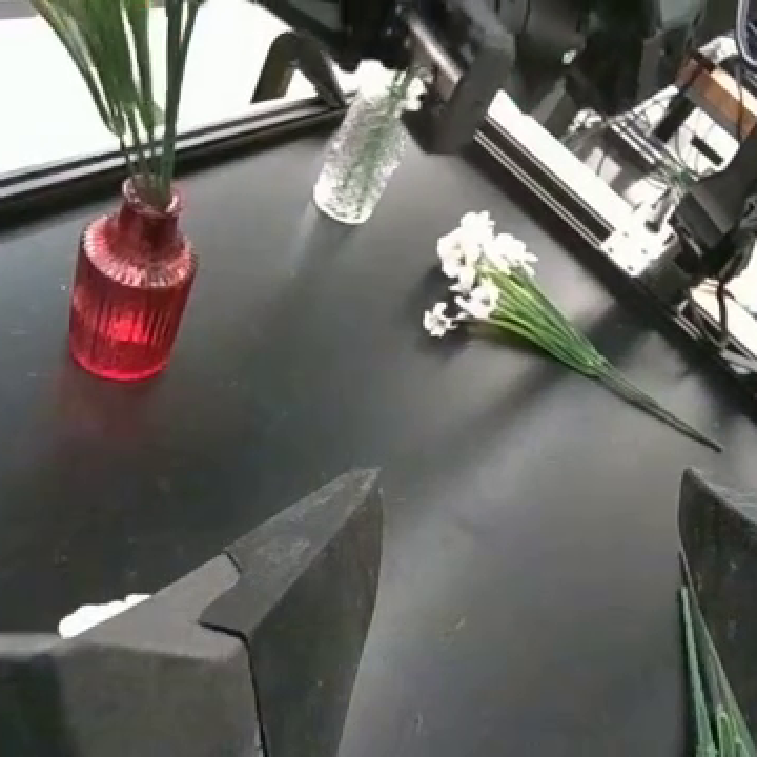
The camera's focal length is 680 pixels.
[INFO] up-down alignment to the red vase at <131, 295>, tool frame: 2.4cm down
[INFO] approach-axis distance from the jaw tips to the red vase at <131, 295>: 26.4cm
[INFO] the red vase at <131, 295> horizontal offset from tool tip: 19.8cm left
